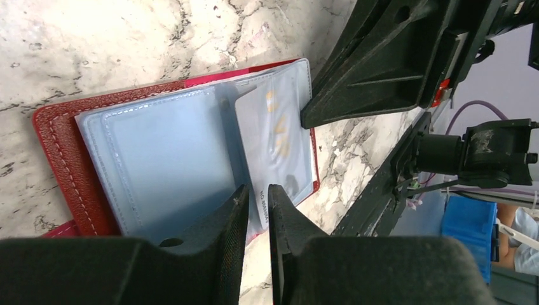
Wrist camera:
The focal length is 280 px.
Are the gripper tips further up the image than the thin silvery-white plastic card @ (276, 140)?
No.

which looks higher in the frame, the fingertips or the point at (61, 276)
The fingertips.

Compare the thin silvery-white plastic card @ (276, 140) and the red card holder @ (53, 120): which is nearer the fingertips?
The thin silvery-white plastic card.

